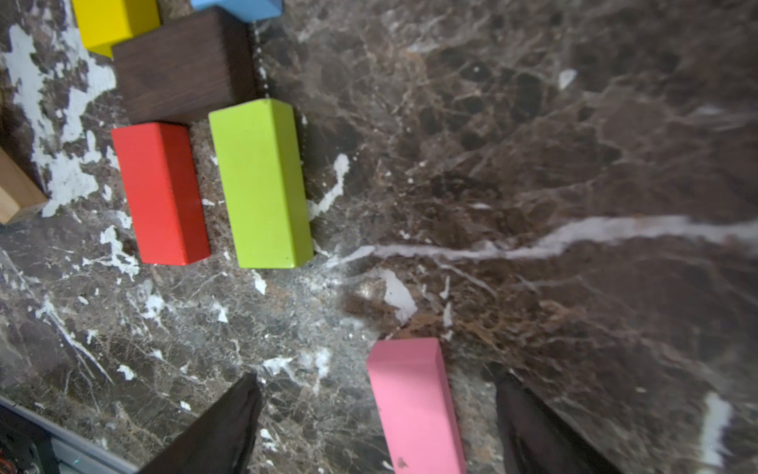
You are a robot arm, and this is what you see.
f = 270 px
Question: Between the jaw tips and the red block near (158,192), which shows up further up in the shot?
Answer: The red block near (158,192)

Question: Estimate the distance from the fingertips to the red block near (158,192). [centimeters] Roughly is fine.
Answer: 12 cm

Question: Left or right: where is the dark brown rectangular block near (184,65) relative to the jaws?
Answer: Left

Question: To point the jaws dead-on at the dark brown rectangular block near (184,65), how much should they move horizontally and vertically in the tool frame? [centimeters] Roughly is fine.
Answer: 7 cm to the left; 10 cm up

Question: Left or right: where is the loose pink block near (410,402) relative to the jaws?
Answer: Right

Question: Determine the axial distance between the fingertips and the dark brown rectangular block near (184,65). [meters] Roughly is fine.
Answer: 0.06 m

